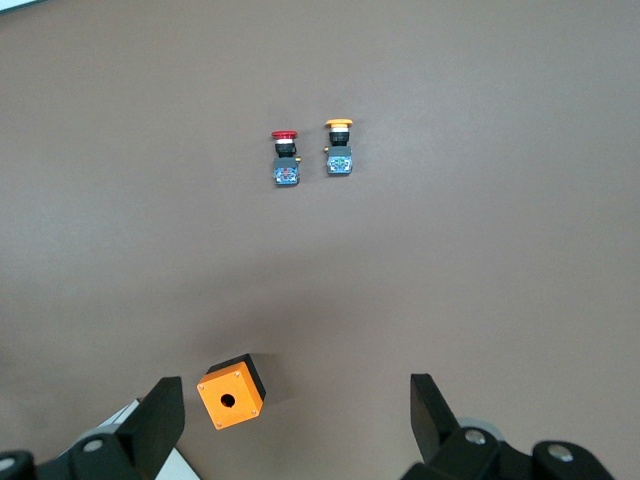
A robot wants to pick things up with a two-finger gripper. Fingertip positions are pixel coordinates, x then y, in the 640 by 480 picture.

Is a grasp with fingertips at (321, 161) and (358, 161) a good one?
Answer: Yes

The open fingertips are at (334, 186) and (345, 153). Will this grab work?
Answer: No

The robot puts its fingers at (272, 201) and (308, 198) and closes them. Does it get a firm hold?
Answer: No

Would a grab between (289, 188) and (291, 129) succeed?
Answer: Yes

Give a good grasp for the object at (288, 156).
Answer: [[269, 159], [307, 158]]

